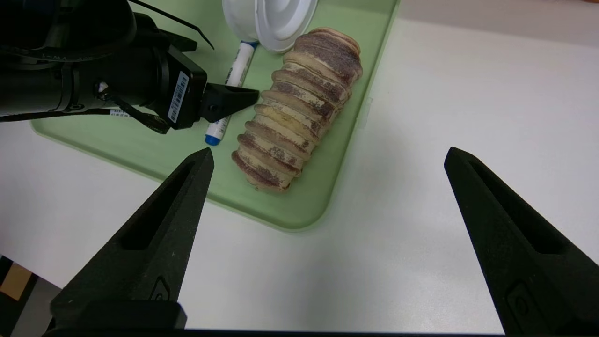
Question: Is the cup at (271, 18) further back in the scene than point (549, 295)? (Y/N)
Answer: Y

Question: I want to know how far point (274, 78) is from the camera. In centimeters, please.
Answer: It's roughly 26.8 centimeters from the lens.

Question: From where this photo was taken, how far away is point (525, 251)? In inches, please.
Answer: About 2.7 inches from the camera.

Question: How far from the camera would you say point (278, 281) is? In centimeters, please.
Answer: Its depth is about 26.8 centimeters.

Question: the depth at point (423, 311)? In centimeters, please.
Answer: Point (423, 311) sits about 23.8 centimeters away.

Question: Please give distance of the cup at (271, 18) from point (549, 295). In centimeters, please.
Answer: It's about 27.2 centimeters.

